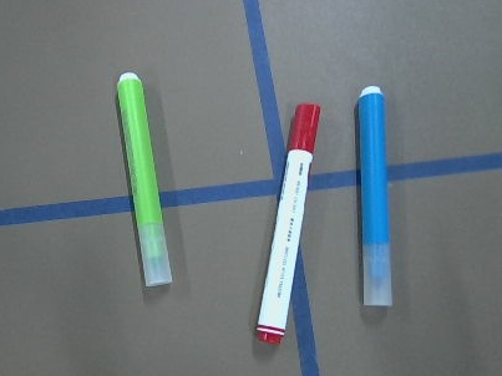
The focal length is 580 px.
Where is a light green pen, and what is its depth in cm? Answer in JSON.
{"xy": [128, 87], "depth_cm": 35.8}
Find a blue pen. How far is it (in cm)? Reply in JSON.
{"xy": [373, 100], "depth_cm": 35.5}
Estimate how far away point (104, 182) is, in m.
0.358
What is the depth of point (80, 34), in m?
0.382
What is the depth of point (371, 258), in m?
0.334
